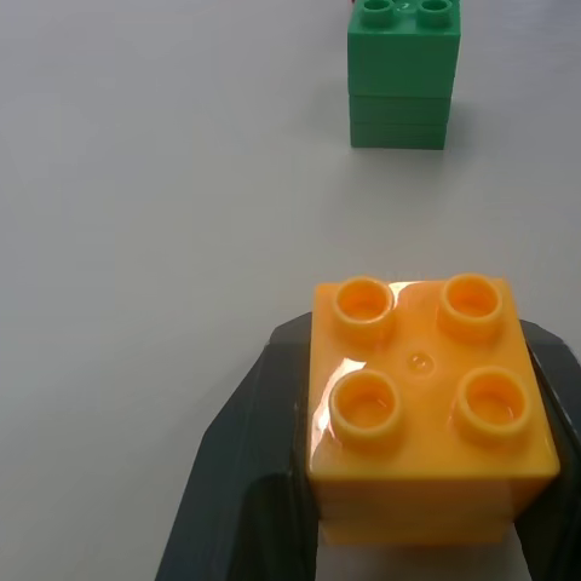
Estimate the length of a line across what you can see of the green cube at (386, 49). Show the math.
Actual span ≈ 3.0 cm
Opposite edges: (347, 49), (458, 49)
Span in pixels = 458 - 347 = 111 px
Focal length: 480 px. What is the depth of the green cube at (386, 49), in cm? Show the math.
Distance = focal length * actual span / span in pixels = 480 * 3.0 / 111 = 13.0 cm
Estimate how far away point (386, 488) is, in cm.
6.3
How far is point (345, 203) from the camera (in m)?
0.141
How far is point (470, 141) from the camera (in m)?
0.155
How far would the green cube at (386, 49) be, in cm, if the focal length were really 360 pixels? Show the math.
Distance = focal length * actual span / span in pixels = 360 * 3.0 / 111 = 9.7 cm
